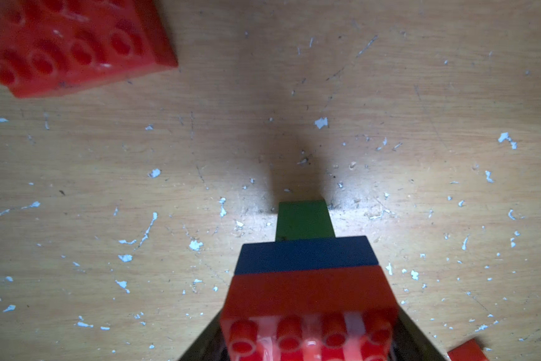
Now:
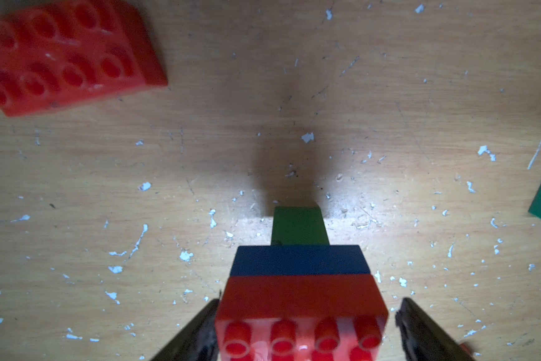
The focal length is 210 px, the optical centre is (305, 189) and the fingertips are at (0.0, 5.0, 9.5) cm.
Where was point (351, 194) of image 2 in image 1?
[364, 183]
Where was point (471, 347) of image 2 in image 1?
[482, 342]
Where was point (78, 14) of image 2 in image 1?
out of view
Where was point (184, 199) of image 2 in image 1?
[194, 186]
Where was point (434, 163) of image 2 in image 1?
[452, 151]
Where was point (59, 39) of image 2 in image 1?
[67, 14]
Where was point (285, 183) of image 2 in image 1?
[297, 171]
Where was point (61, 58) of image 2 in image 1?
[69, 34]
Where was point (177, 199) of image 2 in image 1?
[187, 187]
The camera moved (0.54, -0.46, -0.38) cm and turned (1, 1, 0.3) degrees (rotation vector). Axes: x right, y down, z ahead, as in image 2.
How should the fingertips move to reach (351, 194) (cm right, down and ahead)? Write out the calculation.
In image 1: (364, 183)
Lens distortion: small
Without the rotation = (364, 183) rotated by (-1, -1, -0.3) degrees = (360, 186)
Parallax in x = 360 - 351 = 9 px, too small to triangulate
Depth ~ 14.2 cm
Right of the camera = (x - centre x) * depth / focal length = (351 - 305) * 14.2 / 210 = 3.1 cm
Down from the camera = (y - centre y) * depth / focal length = (194 - 189) * 14.2 / 210 = 0.3 cm
Offset = (right, down, depth) - fingertips = (3.1, 0.3, 14.2) - (0.0, 5.0, 9.5) = (3.1, -4.7, 4.7) cm
Between the fingers? no
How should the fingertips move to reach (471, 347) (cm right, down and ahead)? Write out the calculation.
In image 1: (482, 342)
Lens distortion: small
Without the rotation = (482, 342) rotated by (-1, -1, -0.3) degrees = (479, 344)
Parallax in x = 479 - 471 = 8 px, too small to triangulate
Depth ~ 23.6 cm
Right of the camera ~ 18.7 cm
Down from the camera ~ 16.7 cm
Offset = (right, down, depth) - fingertips = (18.7, 16.7, 23.6) - (0.0, 5.0, 9.5) = (18.7, 11.7, 14.1) cm
Between the fingers? no
